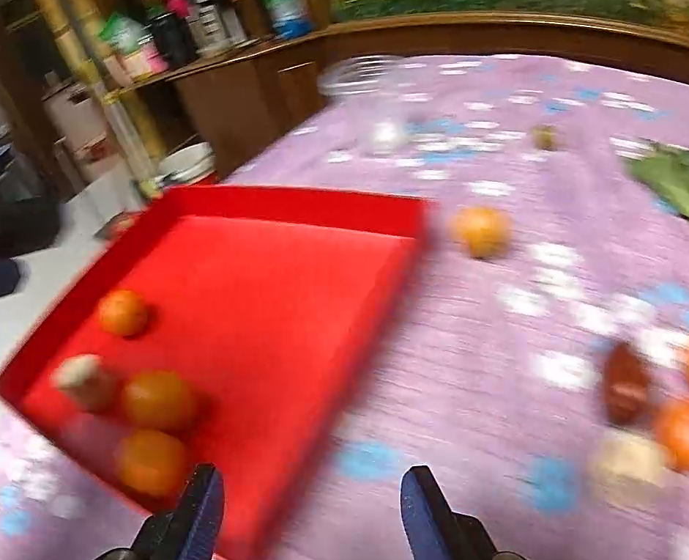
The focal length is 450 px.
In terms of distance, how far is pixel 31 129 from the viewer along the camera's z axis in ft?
9.299

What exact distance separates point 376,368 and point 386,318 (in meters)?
0.027

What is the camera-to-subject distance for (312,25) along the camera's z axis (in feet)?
4.458

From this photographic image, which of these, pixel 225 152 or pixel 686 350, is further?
pixel 225 152

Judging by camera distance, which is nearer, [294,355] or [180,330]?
[294,355]

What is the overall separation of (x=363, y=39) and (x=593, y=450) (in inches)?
56.26

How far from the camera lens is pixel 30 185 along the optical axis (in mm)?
3133

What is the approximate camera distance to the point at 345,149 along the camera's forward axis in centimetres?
45.4

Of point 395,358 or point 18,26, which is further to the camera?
point 18,26

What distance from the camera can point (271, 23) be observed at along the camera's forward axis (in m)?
1.417

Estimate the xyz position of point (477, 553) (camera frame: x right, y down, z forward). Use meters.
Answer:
(0.028, 0.054, 0.076)

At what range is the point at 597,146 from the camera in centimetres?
36.5

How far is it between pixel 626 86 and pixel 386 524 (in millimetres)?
598

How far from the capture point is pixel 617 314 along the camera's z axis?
0.727ft

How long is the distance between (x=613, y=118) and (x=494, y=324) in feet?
1.133

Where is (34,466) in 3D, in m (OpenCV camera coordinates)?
(-0.205, 0.115, 0.225)

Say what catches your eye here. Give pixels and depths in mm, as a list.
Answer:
- red tray (354,212): 313 mm

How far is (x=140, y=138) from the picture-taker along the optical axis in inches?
78.36
